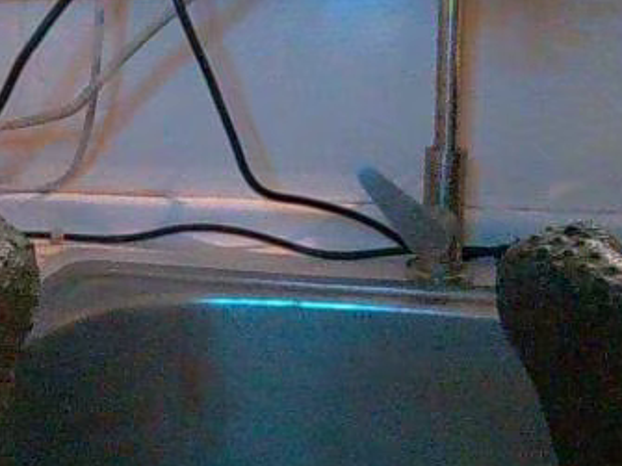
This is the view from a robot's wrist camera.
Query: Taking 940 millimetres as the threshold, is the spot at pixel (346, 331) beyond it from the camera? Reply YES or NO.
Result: NO.
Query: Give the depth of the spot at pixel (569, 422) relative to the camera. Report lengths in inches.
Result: I'd say 3.6 inches.
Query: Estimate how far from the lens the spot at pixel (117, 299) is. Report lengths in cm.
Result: Looks like 46.7 centimetres.
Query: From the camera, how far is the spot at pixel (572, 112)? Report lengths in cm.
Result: The camera is 50.0 centimetres from the spot at pixel (572, 112).
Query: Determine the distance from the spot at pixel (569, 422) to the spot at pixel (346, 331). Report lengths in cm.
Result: Just about 37.8 centimetres.
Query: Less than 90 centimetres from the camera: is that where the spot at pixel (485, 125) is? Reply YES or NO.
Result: YES.
